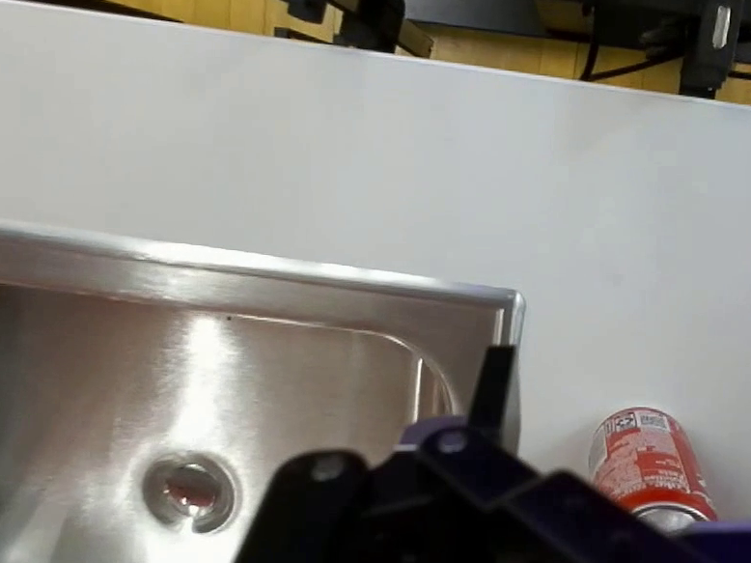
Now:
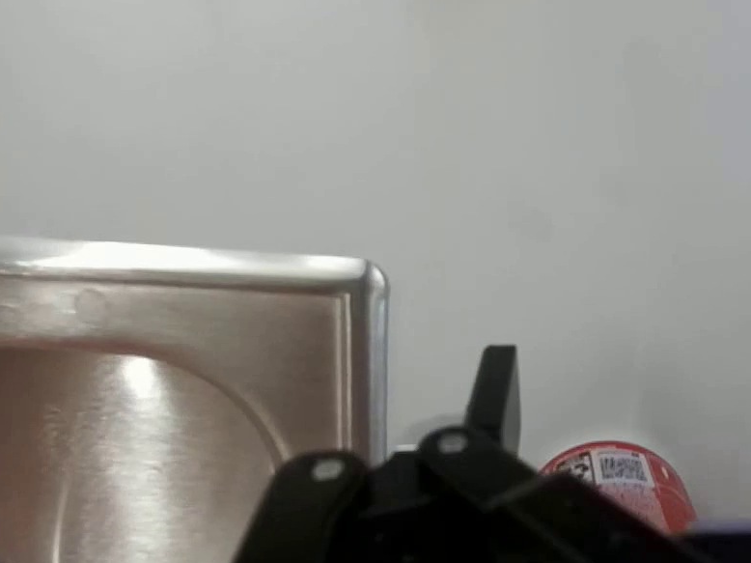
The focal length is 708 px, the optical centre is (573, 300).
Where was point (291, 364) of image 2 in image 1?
[461, 353]
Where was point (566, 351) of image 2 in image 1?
[617, 358]
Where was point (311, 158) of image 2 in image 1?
[480, 237]
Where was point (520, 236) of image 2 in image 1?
[595, 289]
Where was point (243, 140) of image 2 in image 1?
[444, 225]
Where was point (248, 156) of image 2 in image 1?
[445, 234]
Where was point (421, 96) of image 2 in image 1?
[545, 206]
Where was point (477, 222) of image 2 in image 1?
[571, 279]
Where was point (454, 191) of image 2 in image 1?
[559, 261]
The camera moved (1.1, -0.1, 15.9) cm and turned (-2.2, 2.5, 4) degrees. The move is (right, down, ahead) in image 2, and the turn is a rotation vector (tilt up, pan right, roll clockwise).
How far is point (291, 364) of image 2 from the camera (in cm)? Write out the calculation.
In image 1: (461, 353)
Lens distortion: small
Corrected for the turn = (461, 353) rotated by (2.2, -2.5, -4) degrees = (432, 335)
Shift in x = 432 - 291 = 141 px
Pixels from centre = 432 - 573 = -141 px
Depth = (focal length * move right - pixels from centre * move ahead) / shift = (708 * 1.1 - (-141) * 15.9) / 141 = (778.8 - (-2241.9)) / 141 = 3020.7 / 141 = 21.4 cm
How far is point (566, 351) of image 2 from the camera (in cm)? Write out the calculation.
In image 1: (617, 358)
Lens distortion: small
Corrected for the turn = (617, 358) rotated by (2.2, -2.5, -4) degrees = (589, 329)
Shift in x = 589 - 566 = 23 px
Pixels from centre = 589 - 573 = 16 px
Depth = (focal length * move right - pixels from centre * move ahead) / shift = (708 * 1.1 - 16 * 15.9) / 23 = (778.8 - 254.4) / 23 = 524.4 / 23 = 22.8 cm
